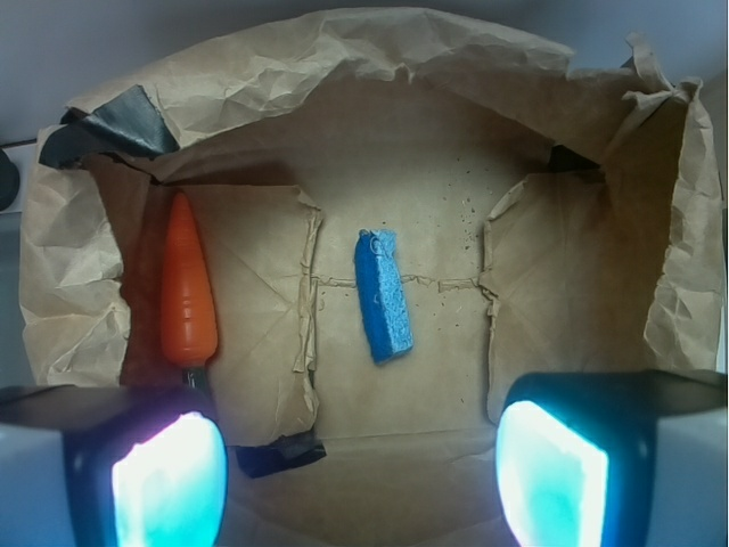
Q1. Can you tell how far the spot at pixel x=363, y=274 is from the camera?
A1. Approximately 204 mm.

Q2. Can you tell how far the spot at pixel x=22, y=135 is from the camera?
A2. Approximately 233 mm.

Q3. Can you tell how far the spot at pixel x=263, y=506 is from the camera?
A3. Approximately 213 mm.

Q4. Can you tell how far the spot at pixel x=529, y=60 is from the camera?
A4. Approximately 131 mm.

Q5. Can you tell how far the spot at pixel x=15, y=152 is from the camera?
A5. Approximately 234 mm.

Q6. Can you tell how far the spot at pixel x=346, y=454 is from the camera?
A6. Approximately 215 mm.

